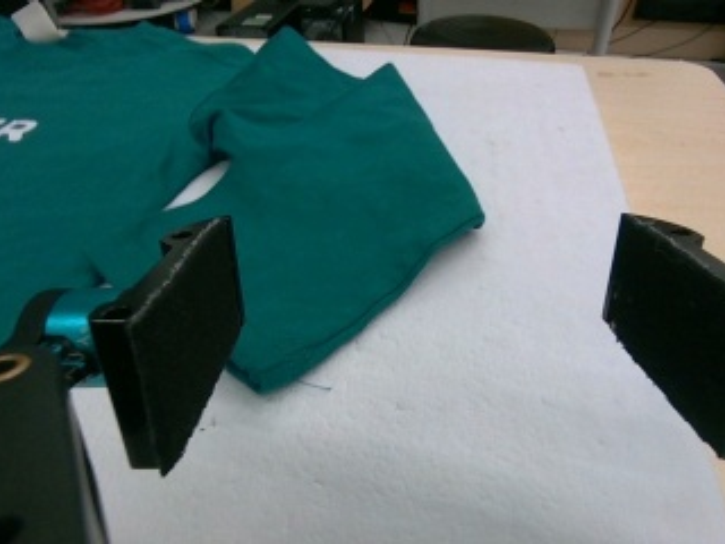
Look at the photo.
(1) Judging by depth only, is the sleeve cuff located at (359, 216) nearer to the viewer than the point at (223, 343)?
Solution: nope
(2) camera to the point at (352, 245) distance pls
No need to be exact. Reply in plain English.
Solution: The depth is 20 centimetres.
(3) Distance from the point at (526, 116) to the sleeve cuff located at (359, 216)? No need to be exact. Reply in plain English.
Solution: About 14 centimetres, straight-line.
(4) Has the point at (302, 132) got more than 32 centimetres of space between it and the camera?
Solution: nope
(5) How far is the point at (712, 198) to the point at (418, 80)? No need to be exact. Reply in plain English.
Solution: approx 19 centimetres
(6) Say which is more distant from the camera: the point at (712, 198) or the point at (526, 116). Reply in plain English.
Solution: It would be the point at (526, 116).
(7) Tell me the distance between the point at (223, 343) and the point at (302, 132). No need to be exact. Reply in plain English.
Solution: Around 17 centimetres.
